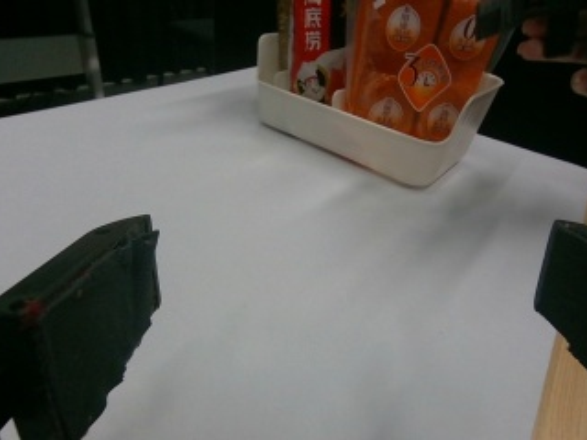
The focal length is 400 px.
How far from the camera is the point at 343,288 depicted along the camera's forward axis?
0.846ft

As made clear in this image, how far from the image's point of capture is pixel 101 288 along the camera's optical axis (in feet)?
0.237

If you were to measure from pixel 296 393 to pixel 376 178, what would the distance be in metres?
0.244

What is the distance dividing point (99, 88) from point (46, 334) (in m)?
1.939

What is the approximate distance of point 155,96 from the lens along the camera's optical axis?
50.1 cm

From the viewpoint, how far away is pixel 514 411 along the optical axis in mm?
197

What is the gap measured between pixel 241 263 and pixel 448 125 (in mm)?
230

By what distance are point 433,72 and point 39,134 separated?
370 millimetres

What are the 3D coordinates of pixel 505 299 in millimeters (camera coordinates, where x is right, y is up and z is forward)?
(145, -55, 265)

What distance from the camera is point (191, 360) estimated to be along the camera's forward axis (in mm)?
204

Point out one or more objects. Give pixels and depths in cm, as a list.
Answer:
- tray (380,138): 36.4 cm

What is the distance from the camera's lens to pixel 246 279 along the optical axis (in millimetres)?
255

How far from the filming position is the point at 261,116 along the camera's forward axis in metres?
0.452

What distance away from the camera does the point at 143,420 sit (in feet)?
0.581

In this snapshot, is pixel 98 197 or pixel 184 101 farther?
pixel 184 101

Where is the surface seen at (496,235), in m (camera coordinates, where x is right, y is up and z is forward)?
(0.171, -0.013, 0.329)

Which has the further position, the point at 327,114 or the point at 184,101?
the point at 184,101
